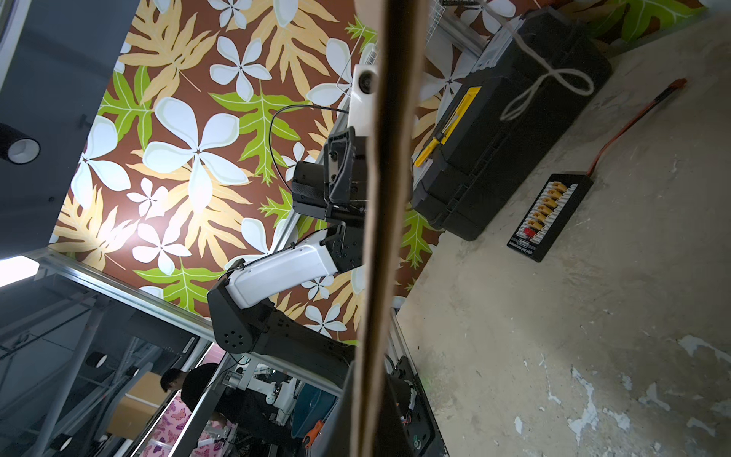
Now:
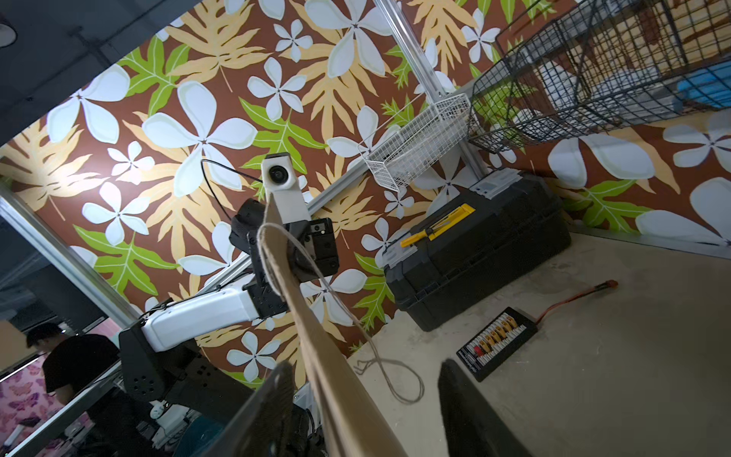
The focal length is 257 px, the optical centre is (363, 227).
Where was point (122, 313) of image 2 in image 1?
[202, 327]
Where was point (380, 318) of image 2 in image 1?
[425, 249]
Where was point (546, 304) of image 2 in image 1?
[596, 150]
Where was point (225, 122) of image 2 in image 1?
[208, 123]
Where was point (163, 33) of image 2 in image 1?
[119, 65]
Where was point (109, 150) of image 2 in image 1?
[128, 195]
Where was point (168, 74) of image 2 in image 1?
[141, 102]
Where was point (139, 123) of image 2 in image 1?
[140, 160]
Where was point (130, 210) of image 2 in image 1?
[168, 240]
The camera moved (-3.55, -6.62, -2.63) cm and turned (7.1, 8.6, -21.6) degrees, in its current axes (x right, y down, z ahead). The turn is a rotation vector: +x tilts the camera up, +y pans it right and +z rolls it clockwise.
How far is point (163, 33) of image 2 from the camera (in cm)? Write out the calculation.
In image 1: (119, 65)
Lens distortion: small, but non-square pixels can throw off triangulation
Depth by eye ≈ 61.4 cm
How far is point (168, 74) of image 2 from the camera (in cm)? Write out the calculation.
In image 1: (141, 102)
Lens distortion: small, but non-square pixels can throw off triangulation
Depth by eye ≈ 62.8 cm
